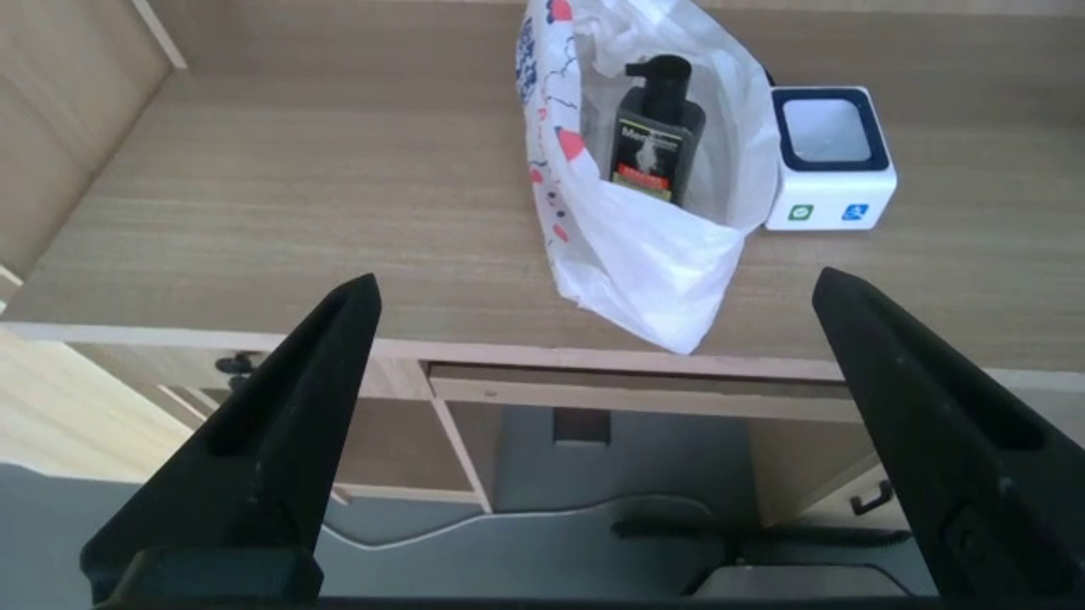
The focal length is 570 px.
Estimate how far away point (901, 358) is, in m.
0.096
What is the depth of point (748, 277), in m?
0.439
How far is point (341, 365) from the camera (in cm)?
10.5
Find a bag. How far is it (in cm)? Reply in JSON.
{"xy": [641, 253], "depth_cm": 33.5}
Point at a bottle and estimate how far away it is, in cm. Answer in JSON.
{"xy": [662, 119], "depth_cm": 38.8}
